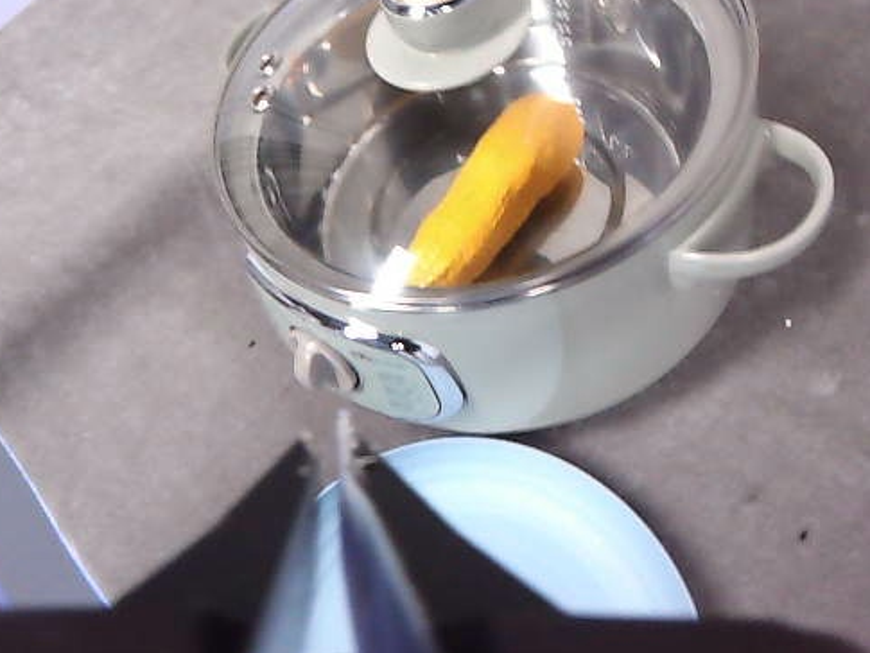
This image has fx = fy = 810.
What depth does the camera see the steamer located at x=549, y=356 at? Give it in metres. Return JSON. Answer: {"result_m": 0.329}
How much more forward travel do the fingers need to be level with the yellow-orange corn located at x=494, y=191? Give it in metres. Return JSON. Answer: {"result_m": 0.264}
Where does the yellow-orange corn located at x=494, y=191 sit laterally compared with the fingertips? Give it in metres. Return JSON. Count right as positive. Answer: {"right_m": 0.078}
